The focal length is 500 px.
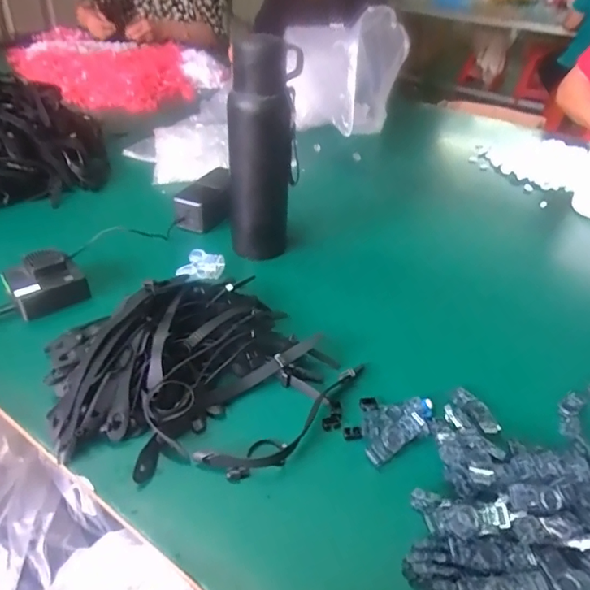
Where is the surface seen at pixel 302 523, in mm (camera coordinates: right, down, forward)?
(6, 191, 415)

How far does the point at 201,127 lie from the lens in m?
1.019

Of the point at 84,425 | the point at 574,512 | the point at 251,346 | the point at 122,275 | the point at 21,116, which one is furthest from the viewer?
the point at 21,116

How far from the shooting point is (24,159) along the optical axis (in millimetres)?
796

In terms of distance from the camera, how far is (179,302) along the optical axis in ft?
1.707

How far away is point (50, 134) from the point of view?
845 mm

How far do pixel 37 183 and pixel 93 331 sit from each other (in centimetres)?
44.0

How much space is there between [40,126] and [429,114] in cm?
92.0

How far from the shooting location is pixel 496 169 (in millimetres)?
994

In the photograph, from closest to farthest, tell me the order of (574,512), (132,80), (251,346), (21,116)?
(574,512), (251,346), (21,116), (132,80)

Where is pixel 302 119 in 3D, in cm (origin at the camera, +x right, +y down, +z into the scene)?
(1.6, -36.7, 104.3)

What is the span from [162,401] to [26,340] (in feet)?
0.670

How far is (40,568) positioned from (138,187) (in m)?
0.749

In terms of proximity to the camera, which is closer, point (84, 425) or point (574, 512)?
point (574, 512)

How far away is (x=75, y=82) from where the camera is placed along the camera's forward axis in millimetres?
1284

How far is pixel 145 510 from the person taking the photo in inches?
15.69

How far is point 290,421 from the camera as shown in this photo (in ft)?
1.589

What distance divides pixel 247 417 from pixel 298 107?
73.1 cm

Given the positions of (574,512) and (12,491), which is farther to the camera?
(12,491)

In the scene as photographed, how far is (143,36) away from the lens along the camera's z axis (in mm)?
1694

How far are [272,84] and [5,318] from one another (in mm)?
400

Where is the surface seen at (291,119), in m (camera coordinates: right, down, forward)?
(-0.004, -0.204, 0.579)

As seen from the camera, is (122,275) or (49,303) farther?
(122,275)
